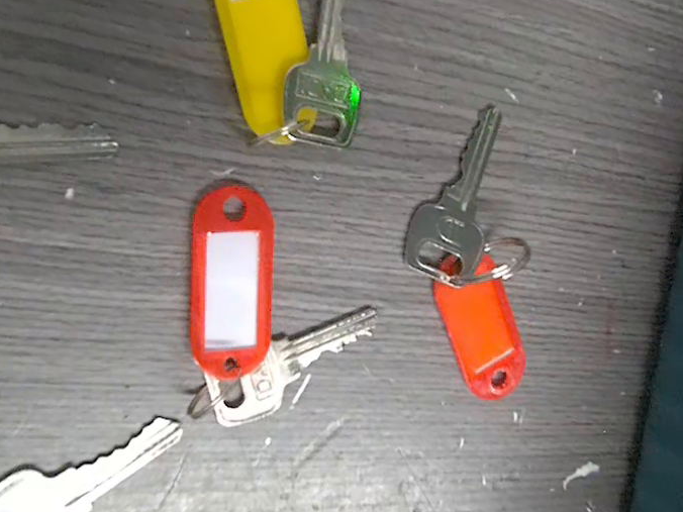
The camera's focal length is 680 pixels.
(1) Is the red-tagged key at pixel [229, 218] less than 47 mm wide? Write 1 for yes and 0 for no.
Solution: 1
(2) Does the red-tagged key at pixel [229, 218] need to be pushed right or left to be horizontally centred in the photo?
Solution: right
